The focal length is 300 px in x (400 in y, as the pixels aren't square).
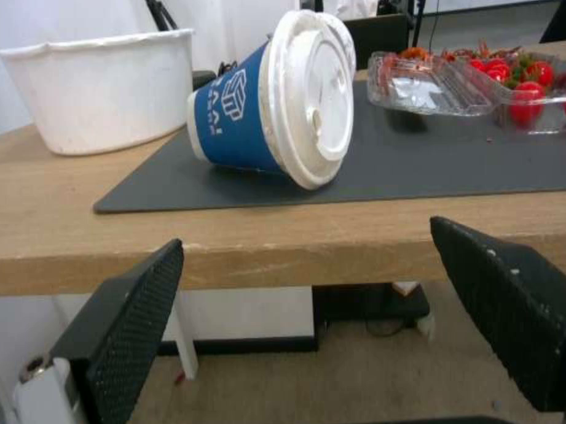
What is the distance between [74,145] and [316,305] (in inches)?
37.18

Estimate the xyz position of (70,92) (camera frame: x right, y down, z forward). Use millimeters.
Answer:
(-230, -97, 318)

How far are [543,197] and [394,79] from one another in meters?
0.241

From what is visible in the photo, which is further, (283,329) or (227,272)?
(283,329)

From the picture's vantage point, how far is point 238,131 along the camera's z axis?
0.211 metres

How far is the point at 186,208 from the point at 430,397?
0.988 metres

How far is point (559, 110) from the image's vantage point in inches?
9.73

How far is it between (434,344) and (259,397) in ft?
2.094

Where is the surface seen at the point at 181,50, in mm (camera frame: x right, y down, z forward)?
(-128, -154, 375)

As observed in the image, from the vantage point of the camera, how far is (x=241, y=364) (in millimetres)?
1094

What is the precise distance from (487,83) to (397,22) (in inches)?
16.71

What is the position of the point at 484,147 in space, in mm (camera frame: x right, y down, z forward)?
(169, -41, 251)

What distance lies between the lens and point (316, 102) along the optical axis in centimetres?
19.1

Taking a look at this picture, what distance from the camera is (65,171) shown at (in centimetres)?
32.1

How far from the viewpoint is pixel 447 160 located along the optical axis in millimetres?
240

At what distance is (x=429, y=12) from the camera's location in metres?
2.306

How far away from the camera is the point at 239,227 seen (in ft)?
0.634

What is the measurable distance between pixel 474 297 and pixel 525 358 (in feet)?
0.067

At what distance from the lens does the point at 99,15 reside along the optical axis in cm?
75.0

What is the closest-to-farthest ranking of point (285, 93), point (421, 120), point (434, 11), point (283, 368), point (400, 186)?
point (285, 93), point (400, 186), point (421, 120), point (283, 368), point (434, 11)

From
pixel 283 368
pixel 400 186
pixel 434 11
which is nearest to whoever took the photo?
pixel 400 186

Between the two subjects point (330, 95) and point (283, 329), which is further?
point (283, 329)
